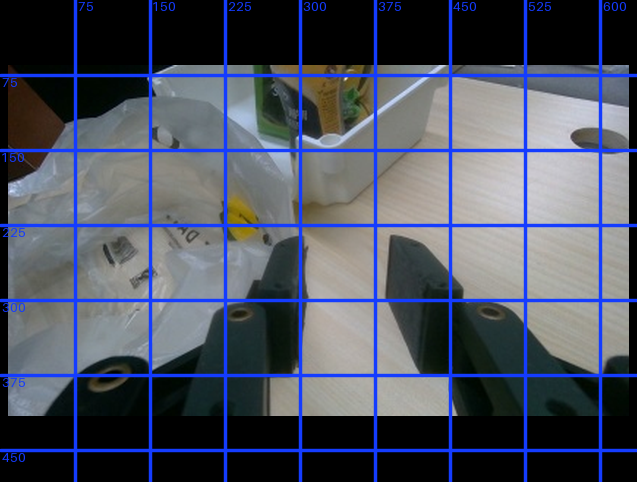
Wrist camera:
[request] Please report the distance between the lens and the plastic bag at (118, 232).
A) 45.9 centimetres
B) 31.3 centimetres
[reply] B
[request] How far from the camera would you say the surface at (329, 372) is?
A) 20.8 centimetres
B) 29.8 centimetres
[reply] A
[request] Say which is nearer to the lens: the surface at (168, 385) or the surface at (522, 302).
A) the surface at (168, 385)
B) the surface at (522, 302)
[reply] A
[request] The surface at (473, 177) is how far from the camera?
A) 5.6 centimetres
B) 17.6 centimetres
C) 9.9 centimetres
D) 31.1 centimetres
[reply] D
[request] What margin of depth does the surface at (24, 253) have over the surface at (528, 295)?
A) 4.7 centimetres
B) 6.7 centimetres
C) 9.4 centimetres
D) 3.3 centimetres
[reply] A
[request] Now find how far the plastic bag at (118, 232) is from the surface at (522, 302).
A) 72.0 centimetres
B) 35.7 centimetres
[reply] B
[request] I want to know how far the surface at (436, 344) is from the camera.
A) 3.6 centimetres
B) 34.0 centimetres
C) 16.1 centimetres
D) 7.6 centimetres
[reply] D
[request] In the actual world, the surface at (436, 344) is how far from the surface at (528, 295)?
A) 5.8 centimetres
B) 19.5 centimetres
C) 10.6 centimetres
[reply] B
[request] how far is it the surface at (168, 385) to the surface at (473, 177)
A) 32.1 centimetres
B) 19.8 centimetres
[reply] A
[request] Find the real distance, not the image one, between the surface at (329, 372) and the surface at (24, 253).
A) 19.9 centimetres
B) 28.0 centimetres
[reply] B
